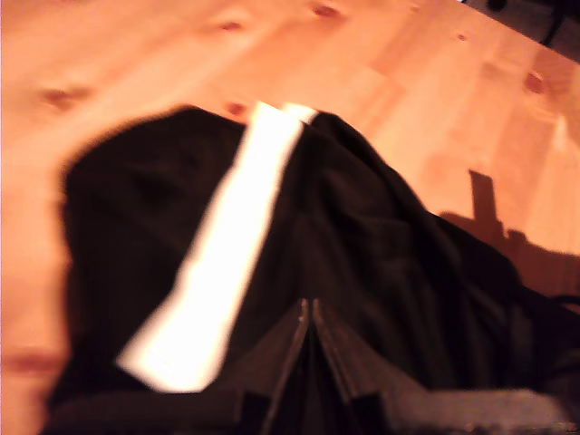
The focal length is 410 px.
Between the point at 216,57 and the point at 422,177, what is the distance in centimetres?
20.9

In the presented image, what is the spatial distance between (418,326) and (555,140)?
0.28 m

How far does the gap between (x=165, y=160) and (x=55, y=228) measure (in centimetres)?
7.7

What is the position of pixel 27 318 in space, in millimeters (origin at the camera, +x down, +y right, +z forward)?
(49, -144, 218)

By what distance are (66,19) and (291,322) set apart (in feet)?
1.23

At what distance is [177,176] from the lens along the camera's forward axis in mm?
265

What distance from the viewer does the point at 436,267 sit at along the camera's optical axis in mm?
267

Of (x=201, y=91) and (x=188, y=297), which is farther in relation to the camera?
(x=201, y=91)

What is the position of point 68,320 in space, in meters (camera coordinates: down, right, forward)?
(0.051, -0.126, 0.223)

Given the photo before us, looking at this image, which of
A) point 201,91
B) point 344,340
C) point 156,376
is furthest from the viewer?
point 201,91

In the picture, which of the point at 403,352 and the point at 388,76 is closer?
the point at 403,352

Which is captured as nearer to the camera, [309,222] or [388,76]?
[309,222]

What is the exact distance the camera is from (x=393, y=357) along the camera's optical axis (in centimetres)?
23.4

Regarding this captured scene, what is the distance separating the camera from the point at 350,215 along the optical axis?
26.7cm

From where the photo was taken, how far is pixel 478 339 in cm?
24.8

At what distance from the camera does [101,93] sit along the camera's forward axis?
31.6cm

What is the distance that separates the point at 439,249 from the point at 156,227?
0.586ft

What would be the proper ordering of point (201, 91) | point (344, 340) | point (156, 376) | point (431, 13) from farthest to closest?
point (431, 13) > point (201, 91) > point (156, 376) > point (344, 340)

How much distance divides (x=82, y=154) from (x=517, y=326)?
0.30 m

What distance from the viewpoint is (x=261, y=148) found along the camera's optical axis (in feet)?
0.94

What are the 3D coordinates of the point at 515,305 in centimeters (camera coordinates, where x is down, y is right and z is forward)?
(5.2, 13.8, 26.6)

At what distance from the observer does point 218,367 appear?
0.705 feet

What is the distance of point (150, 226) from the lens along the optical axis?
24.6 centimetres
